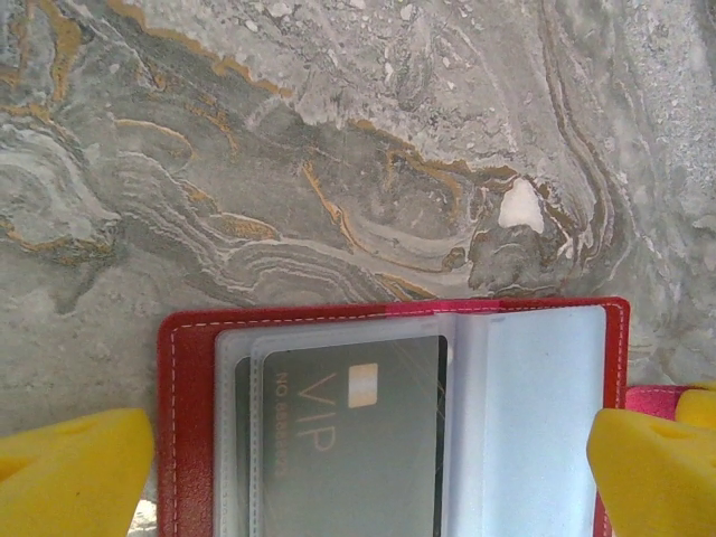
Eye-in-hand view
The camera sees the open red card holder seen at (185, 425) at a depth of 3.9 in.
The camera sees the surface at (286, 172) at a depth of 4.4 in.
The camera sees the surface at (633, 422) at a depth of 3.2 in.
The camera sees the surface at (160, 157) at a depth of 3.9 in.
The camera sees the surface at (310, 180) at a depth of 4.6 in.
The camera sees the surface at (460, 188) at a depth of 5.4 in.
